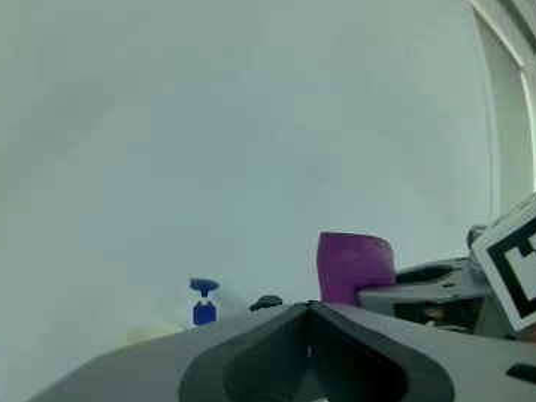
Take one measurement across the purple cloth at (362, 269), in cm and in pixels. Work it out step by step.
True size ≈ 8.3 cm
Edges: (317, 267), (395, 272)
Apparent size = √((395 − 317)² + (272 − 267)²) = 78 px
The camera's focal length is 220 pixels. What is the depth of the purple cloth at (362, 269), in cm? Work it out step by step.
Depth = focal length × true size / apparent size = 220 × 8.3 / 78 = 23.4 cm
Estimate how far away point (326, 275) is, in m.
0.228
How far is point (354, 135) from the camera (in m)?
0.443
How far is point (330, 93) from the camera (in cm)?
42.6
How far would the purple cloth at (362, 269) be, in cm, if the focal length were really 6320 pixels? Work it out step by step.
Depth = focal length × true size / apparent size = 6320 × 8.3 / 78 = 672.5 cm
